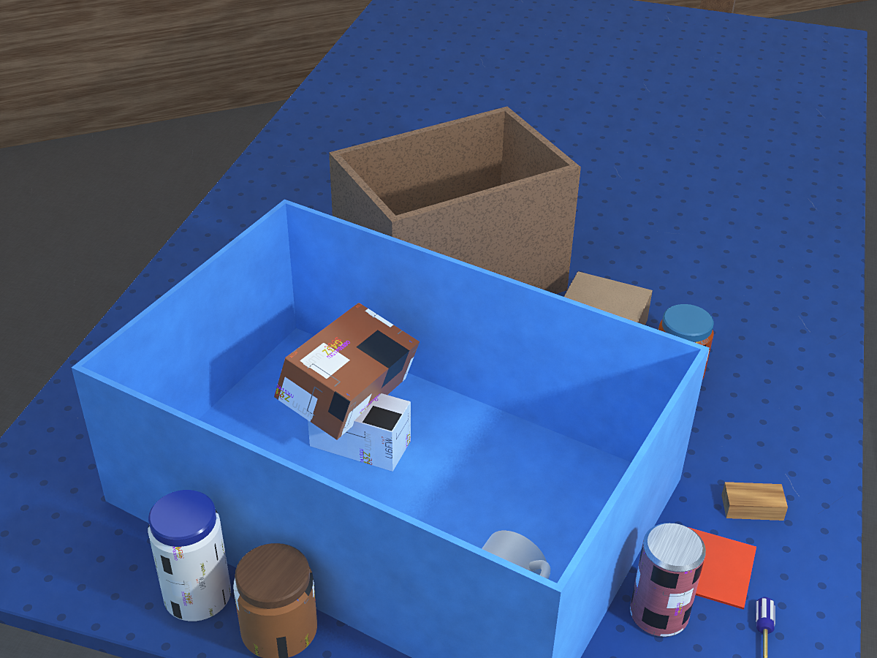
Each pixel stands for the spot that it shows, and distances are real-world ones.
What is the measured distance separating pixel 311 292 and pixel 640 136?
820mm

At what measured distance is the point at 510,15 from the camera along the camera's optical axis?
2509 mm

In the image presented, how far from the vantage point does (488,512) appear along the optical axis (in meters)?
1.381

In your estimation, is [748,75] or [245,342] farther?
[748,75]

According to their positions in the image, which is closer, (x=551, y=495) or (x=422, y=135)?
(x=551, y=495)

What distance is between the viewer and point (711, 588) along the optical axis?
4.253 ft

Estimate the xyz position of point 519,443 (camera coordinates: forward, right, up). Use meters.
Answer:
(1.474, 0.106, -0.150)

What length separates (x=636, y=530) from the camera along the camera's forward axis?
4.162 ft

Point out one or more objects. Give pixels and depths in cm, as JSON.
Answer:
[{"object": "block", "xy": [754, 501], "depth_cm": 137.4}, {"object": "screwdriver", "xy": [765, 620], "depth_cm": 124.5}]

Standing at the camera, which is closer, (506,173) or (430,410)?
(430,410)

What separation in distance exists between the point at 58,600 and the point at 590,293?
82.8 centimetres

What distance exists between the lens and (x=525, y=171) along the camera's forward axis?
5.637ft

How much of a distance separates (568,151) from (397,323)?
0.680 m

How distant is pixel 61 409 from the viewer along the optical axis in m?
1.515

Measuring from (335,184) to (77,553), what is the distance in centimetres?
62.8

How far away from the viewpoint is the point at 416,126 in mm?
2121

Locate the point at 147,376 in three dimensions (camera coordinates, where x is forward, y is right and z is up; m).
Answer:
(1.369, -0.353, -0.057)

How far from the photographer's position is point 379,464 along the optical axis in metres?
1.432
